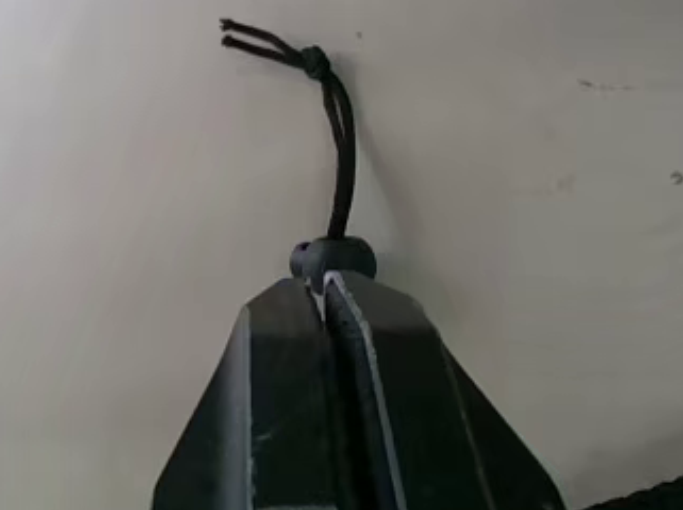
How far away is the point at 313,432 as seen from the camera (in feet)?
0.22

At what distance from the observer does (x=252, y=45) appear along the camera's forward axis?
0.20 metres

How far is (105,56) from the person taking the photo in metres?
0.23

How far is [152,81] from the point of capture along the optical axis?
0.22 meters

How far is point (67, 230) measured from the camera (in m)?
0.22

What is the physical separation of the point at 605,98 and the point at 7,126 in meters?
0.17

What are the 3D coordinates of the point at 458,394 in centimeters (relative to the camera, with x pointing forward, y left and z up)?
(7.3, -1.0, -1.2)

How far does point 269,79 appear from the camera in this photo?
20.1 cm

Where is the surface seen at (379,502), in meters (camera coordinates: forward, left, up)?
(0.064, -0.003, -0.018)

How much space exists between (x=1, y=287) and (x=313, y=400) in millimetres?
184

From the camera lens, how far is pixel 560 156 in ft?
0.55

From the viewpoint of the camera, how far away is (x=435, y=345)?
0.255 feet

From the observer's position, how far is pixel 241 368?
0.07 meters

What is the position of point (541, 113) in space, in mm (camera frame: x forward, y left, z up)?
(171, -39, 28)
